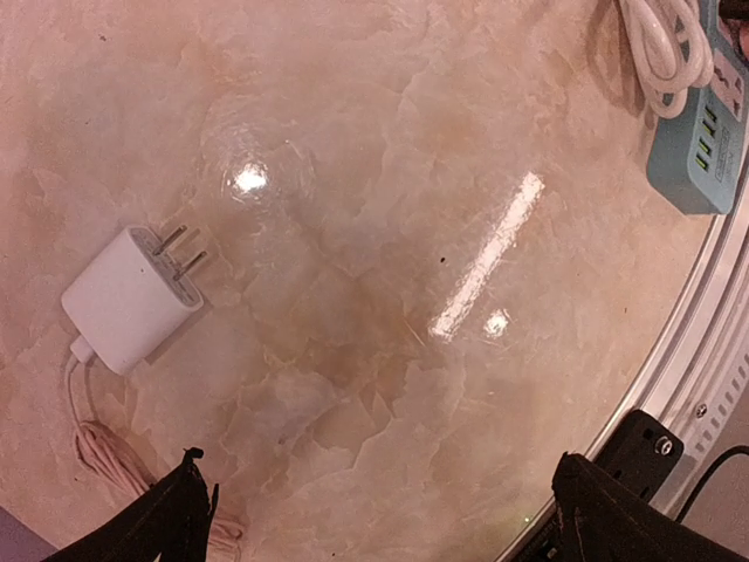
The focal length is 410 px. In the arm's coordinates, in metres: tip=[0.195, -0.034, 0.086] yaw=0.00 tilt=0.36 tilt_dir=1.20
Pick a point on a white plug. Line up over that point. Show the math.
White plug: pixel (134, 295)
Spot straight below the gripper: (353, 377)
Offset right in the image ≈ -0.081 m
Offset up in the image ≈ 0.042 m
Image right, in the arm's axes = (cos(yaw), sin(yaw)) = (cos(0.00), sin(0.00)) = (1.000, 0.000)
Image up, in the arm's axes = (-sin(yaw), cos(yaw)) = (0.000, 1.000)
Move = offset right · image right + offset up · image up = -0.081 · (1.000, 0.000) + 0.042 · (0.000, 1.000) = (-0.081, 0.042) m
New position = tip + move = (0.195, -0.034) + (-0.081, 0.042) = (0.114, 0.008) m
Distance to move = √((-0.081)² + 0.042²) = 0.091 m
Already lined up (within 0.02 m)? 0.091 ≥ 0.02, so no
